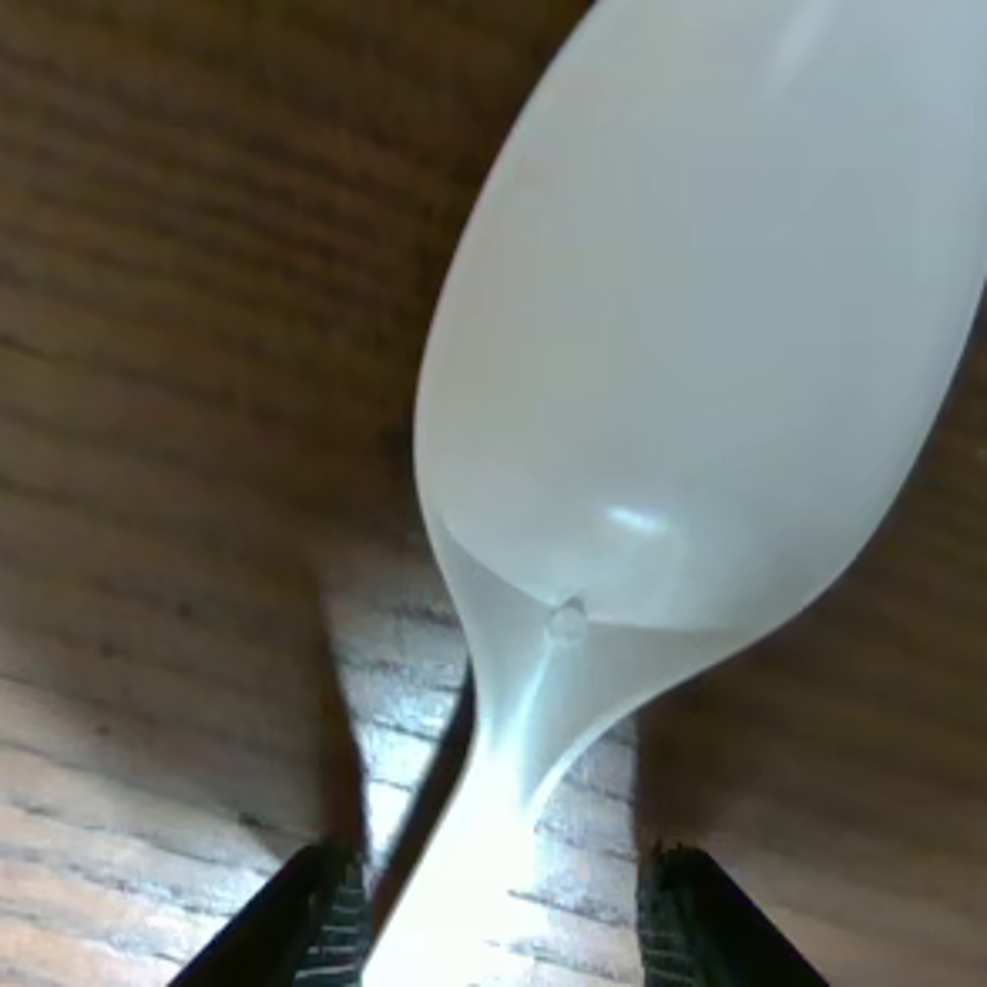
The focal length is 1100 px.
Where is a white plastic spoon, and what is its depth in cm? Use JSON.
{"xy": [706, 303], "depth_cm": 7.8}
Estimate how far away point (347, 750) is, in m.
0.096
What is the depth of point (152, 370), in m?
0.081
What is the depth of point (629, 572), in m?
0.087
